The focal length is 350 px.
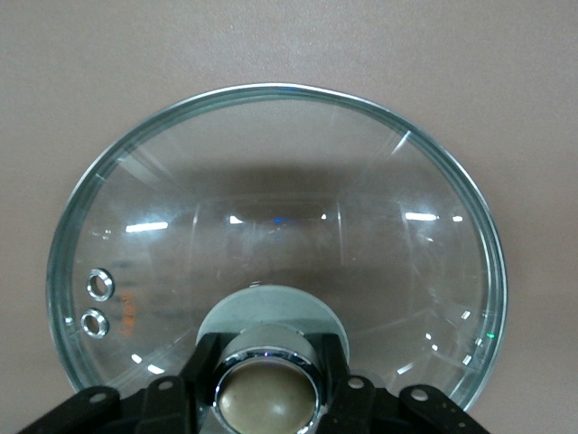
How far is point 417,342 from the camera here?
0.196 meters

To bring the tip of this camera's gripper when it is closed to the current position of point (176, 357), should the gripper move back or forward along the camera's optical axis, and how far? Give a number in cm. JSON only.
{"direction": "forward", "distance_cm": 3.5}

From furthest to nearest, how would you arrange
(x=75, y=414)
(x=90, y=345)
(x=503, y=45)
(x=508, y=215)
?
(x=90, y=345) > (x=508, y=215) > (x=503, y=45) > (x=75, y=414)

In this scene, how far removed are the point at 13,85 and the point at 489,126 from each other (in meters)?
0.217

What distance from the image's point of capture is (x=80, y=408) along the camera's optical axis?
10.2 centimetres

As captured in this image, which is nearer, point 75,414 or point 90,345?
point 75,414

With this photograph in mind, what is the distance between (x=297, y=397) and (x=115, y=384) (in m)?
0.129

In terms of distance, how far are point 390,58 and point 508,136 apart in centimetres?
6.7

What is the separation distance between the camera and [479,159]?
16.6 centimetres

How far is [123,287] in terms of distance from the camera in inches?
7.45

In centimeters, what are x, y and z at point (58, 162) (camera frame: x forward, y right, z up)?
(16.4, -11.1, 2.8)

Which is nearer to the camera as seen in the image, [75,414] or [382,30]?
[75,414]

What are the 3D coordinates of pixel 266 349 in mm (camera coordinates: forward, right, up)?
(133, -10, -49)

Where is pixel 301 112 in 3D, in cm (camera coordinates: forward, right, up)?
(16.7, 0.4, 5.2)

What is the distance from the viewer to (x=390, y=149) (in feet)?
0.555

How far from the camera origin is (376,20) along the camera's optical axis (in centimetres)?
14.9

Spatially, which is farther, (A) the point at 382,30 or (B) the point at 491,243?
(B) the point at 491,243

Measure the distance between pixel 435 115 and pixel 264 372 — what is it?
5.27 inches

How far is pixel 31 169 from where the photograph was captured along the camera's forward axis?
0.165 metres

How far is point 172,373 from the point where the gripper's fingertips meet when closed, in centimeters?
7.4

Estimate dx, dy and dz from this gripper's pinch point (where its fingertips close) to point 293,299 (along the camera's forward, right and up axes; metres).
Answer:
(-0.006, 0.011, 0.027)

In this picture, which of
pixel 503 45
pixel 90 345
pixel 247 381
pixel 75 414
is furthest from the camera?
pixel 90 345

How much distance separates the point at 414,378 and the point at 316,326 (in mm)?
84

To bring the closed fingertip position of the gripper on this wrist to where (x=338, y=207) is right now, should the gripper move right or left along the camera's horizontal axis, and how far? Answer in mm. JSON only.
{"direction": "right", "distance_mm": 34}

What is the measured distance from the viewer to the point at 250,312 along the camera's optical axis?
0.158 metres

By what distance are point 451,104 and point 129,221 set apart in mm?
168

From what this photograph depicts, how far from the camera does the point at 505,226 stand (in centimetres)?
17.6
